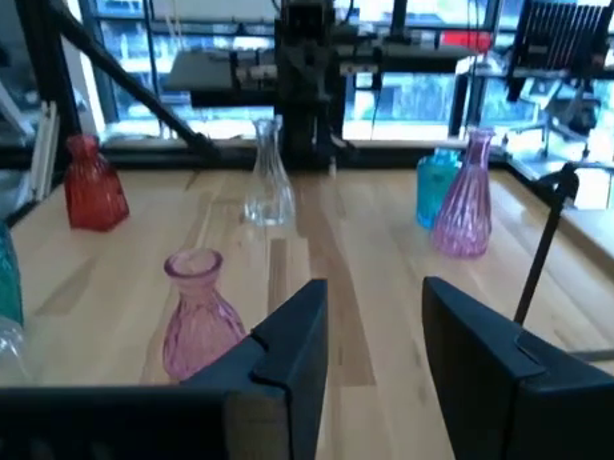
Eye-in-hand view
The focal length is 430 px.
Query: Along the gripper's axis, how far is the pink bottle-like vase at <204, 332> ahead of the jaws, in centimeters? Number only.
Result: 15.4
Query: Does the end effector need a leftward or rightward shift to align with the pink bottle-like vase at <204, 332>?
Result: left
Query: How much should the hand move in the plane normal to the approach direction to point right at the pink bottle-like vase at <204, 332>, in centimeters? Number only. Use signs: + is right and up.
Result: -10.1, -11.9
